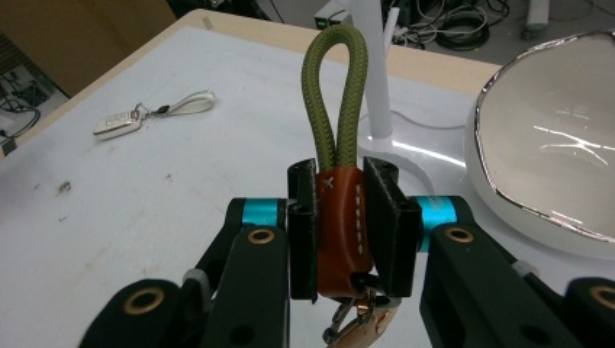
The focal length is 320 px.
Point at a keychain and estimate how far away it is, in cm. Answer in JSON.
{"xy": [340, 225], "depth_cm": 9.1}
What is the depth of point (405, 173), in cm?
29.1
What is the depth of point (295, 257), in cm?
7.7
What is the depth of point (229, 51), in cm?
50.3
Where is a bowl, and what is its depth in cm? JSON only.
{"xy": [559, 145], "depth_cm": 22.8}
